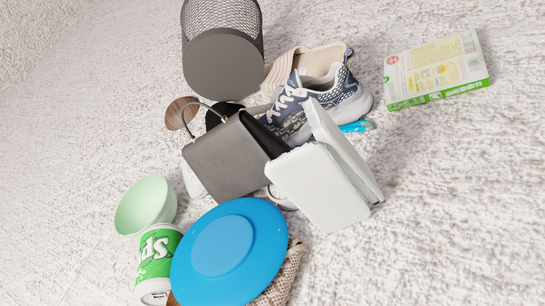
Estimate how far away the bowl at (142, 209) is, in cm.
85.6
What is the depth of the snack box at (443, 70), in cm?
70.9
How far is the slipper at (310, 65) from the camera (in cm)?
84.6
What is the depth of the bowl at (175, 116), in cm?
108.6
